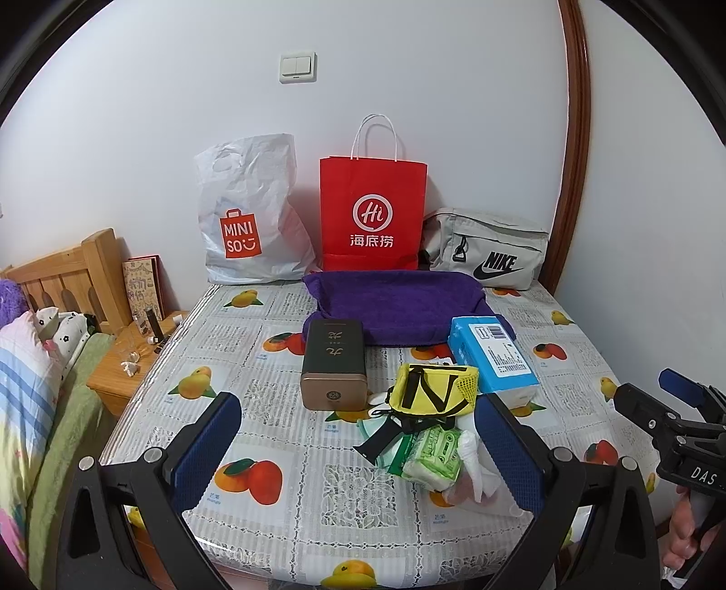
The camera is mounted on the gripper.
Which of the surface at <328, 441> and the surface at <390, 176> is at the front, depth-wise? The surface at <328, 441>, I think.
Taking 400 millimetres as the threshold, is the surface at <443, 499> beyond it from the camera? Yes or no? no
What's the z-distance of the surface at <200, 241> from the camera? Roughly 708 millimetres from the viewpoint.
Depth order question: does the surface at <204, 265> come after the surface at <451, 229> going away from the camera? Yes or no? yes
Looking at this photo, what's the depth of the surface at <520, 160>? The camera is 607 millimetres from the surface at <520, 160>.
